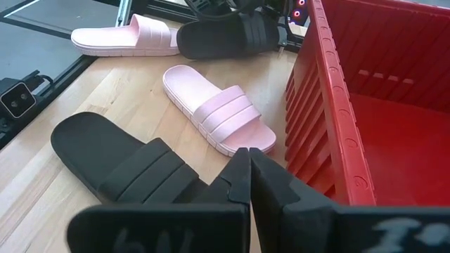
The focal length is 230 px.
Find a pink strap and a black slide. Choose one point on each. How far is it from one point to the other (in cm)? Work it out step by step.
Pink strap: at (153, 31), depth ≈ 50.0 cm
Black slide: at (242, 36), depth ≈ 53.2 cm
Difference in the image plane ≈ 19.8 cm
Depth difference = 53.2 - 50.0 = 3.2 cm
Distance = √(difference in the image plane² + depth difference²) = √(19.8² + 3.2²) = 20.1 cm
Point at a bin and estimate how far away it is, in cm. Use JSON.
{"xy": [368, 88], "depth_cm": 52.5}
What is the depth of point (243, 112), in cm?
37.8
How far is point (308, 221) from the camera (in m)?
0.049
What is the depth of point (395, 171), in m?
0.406
